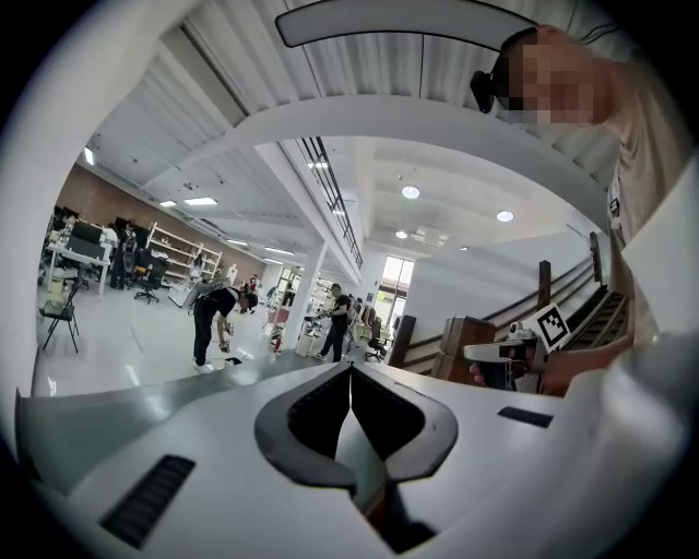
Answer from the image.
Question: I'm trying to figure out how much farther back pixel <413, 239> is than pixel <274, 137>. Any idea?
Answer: 6.58 m

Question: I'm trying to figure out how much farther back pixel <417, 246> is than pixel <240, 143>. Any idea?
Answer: 6.42 m

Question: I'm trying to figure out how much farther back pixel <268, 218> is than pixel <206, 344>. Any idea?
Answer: 1.66 m

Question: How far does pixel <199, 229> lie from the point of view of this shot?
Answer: 4.48 m

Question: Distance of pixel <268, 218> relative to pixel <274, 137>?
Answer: 2.60 m

